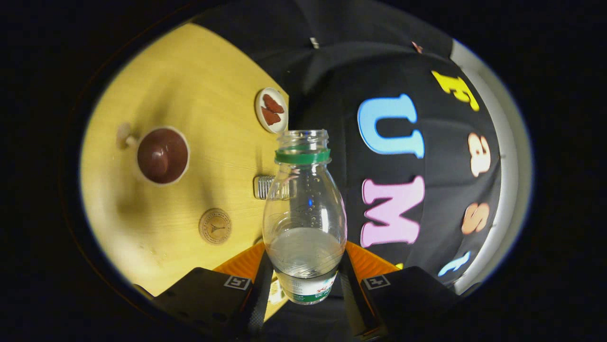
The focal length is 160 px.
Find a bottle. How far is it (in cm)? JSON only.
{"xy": [304, 212], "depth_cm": 9.2}
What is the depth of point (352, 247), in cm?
12.0
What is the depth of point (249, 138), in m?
0.46
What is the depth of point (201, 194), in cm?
28.2
